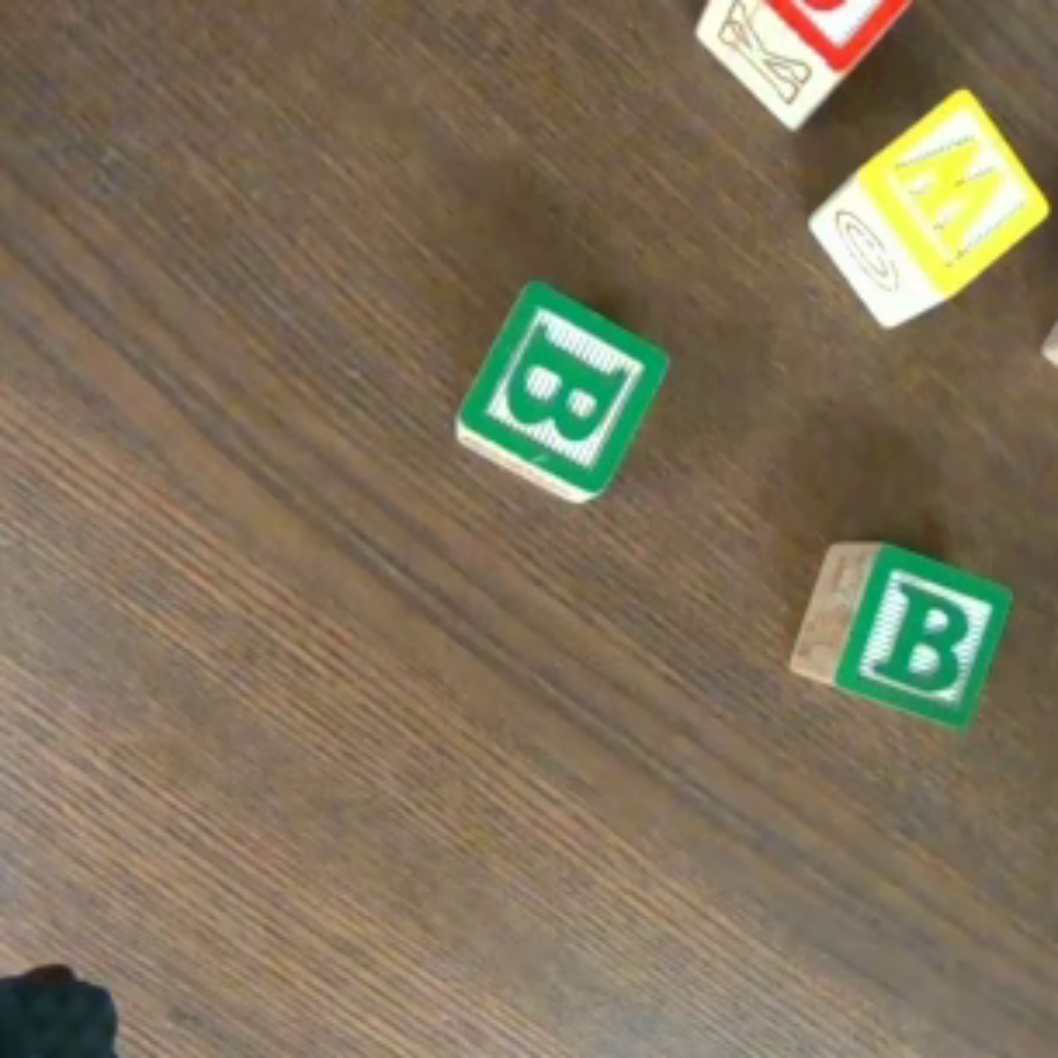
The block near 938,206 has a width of 39 millimetres.
